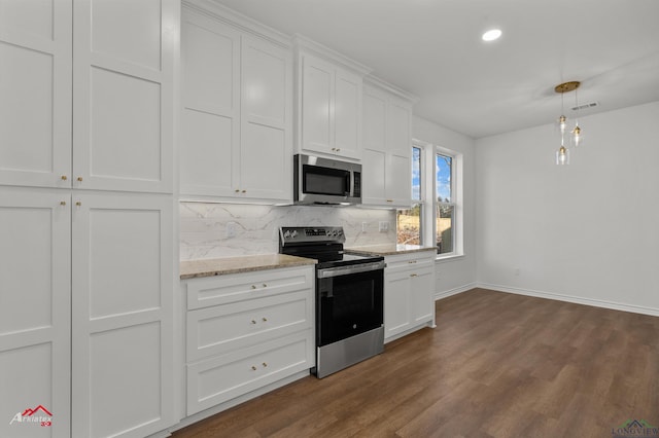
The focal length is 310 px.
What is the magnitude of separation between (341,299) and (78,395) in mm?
1731

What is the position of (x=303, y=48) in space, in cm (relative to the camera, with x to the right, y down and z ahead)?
(-23, -147, 272)

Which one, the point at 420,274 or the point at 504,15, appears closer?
the point at 504,15

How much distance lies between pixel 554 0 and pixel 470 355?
290cm

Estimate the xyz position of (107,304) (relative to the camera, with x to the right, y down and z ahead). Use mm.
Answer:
(-1115, 432, 1579)

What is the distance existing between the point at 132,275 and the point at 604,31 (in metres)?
3.79

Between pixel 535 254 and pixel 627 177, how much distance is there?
5.20 ft

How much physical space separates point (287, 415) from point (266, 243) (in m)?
1.38

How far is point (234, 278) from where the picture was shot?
6.79 ft

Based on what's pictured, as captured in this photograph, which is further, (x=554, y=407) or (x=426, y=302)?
(x=426, y=302)

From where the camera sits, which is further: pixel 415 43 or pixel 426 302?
pixel 426 302

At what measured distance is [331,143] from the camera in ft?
9.64

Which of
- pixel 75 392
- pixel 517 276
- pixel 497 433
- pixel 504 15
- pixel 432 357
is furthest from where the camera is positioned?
pixel 517 276

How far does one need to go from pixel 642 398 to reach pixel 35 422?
11.9 feet

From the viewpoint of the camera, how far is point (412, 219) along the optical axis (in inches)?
188

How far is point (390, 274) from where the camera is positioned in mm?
3133

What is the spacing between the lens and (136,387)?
65.6 inches

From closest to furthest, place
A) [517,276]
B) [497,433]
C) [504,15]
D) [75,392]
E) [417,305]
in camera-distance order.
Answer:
[75,392]
[497,433]
[504,15]
[417,305]
[517,276]

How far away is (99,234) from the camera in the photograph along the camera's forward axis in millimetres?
1558

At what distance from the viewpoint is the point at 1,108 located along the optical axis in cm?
133

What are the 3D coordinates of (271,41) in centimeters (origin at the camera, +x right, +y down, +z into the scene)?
(-48, -146, 259)

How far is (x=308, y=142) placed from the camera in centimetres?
278

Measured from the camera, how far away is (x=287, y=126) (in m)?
2.70
